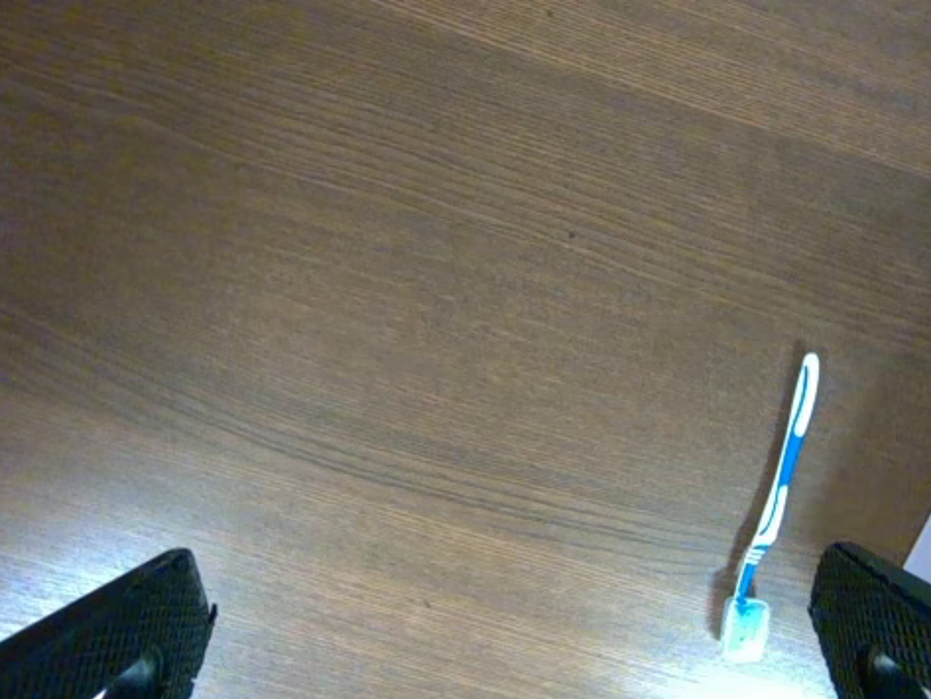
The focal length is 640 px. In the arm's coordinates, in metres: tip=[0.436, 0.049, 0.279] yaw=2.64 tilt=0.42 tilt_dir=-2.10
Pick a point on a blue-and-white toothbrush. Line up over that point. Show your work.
Blue-and-white toothbrush: pixel (744, 633)
Where the gripper would land: (509, 394)
Gap right in the picture ≈ 0.146 m
Gap up in the picture ≈ -0.146 m
Picture right, in the arm's axes = (cos(yaw), sin(yaw)) = (cos(2.64), sin(2.64)) = (-0.877, 0.481)
Picture up, in the arm's axes = (-sin(yaw), cos(yaw)) = (-0.481, -0.877)
Move = gap right * picture right + gap up * picture up = 0.146 * (-0.877, 0.481) + (-0.146) * (-0.481, -0.877) = (-0.058, 0.198) m
Goal = tip + move = (0.436, 0.049) + (-0.058, 0.198) = (0.378, 0.247) m
Length of the move = sqrt((-0.058)^2 + 0.198^2) = 0.206 m
Lined up already (within 0.02 m)? 0.206 >= 0.02, so no
